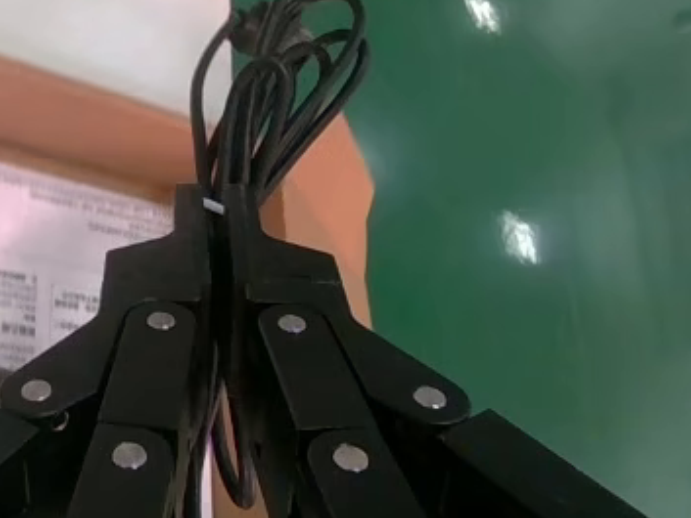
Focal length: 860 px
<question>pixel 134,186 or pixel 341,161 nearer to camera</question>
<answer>pixel 134,186</answer>
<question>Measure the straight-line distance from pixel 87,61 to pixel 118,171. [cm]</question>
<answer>5.7 centimetres</answer>
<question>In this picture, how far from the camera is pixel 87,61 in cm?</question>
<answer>36.6 centimetres</answer>
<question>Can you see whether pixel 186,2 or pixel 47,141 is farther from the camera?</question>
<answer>pixel 186,2</answer>
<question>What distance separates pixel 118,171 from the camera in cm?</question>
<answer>35.2 centimetres</answer>
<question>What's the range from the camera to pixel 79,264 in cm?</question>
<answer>33.4 centimetres</answer>
